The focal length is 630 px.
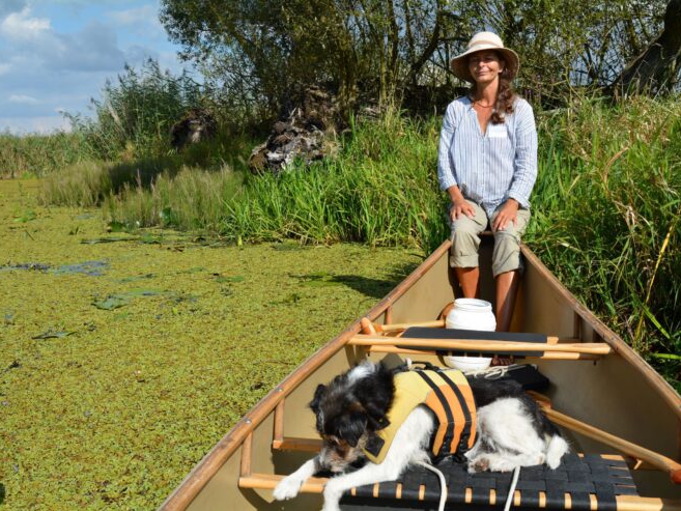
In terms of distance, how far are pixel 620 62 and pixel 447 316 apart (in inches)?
238

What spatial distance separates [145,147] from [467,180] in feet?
35.1

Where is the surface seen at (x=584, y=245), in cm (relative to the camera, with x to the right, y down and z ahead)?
(146, -6, 378)

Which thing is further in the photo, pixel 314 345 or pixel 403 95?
pixel 403 95

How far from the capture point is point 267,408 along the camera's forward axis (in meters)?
1.82

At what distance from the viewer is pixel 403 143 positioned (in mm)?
6612

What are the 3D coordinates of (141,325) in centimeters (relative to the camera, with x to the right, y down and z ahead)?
(-127, 45, 405)

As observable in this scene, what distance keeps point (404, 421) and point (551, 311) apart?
1.61 metres

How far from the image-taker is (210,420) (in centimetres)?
277

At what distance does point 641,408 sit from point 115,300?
144 inches

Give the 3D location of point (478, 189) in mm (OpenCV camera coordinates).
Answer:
(781, -376, 3590)

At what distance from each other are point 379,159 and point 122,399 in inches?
176

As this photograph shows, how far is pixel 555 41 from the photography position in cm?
710

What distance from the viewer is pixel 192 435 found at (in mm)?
2630

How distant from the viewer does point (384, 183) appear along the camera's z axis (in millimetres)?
6118

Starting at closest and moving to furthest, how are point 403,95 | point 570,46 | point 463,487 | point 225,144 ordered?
point 463,487, point 570,46, point 403,95, point 225,144

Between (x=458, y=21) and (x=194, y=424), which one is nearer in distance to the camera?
(x=194, y=424)

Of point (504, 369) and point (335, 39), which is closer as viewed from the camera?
point (504, 369)

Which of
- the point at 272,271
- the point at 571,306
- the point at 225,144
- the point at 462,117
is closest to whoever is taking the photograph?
the point at 571,306

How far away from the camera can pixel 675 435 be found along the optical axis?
1.76 metres

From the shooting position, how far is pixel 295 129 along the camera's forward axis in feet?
26.6

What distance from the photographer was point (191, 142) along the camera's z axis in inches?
474

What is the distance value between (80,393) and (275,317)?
1.43 meters
